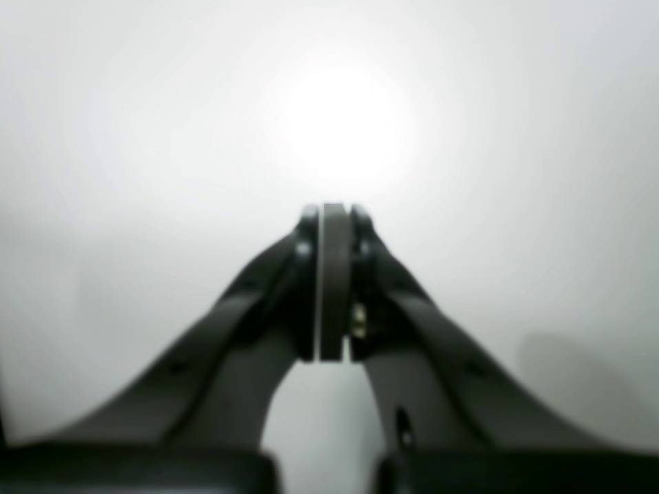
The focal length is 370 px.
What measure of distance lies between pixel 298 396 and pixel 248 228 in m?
0.120

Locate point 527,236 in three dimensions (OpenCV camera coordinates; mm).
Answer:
(119, -6, 225)

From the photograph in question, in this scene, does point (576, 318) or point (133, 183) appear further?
point (133, 183)

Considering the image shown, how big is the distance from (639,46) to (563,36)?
0.042m

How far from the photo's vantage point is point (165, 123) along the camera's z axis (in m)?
0.288

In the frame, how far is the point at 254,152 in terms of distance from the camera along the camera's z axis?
0.269 metres

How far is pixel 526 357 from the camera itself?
0.217 m

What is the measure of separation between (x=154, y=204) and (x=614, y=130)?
310mm

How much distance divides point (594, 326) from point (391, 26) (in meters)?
0.225

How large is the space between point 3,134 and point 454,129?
0.377 metres

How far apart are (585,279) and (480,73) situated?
0.461 feet

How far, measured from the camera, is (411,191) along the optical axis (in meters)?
0.242

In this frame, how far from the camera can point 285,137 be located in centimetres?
26.4

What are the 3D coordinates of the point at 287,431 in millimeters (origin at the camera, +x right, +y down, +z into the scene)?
(-28, 124, 250)

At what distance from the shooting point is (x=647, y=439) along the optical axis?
7.82 inches

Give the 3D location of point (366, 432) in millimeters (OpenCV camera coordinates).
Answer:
(24, 118, 235)

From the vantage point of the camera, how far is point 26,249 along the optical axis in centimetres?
30.9

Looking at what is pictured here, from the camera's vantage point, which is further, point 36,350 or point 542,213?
point 36,350

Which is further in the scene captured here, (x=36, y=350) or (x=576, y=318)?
(x=36, y=350)

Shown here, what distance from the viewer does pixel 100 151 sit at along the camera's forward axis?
0.300 meters

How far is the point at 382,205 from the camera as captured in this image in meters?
0.245
